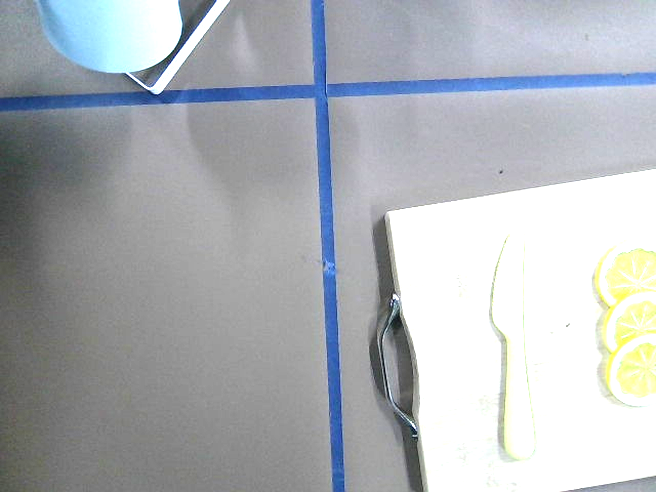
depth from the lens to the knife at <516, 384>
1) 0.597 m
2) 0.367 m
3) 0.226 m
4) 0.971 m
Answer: 2
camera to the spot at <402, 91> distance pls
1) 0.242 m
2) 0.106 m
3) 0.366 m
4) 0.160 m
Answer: 3
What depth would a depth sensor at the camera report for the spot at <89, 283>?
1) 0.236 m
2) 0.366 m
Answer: 2
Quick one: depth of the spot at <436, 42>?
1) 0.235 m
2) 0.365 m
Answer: 2
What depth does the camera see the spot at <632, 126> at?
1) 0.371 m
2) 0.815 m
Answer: 1
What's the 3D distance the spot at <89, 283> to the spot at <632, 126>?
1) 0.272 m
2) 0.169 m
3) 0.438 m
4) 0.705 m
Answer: 3
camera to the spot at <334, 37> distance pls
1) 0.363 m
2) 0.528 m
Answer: 1
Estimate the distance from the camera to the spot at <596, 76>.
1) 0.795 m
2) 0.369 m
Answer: 2
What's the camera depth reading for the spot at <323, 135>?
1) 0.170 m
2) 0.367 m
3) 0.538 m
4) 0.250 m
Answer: 2
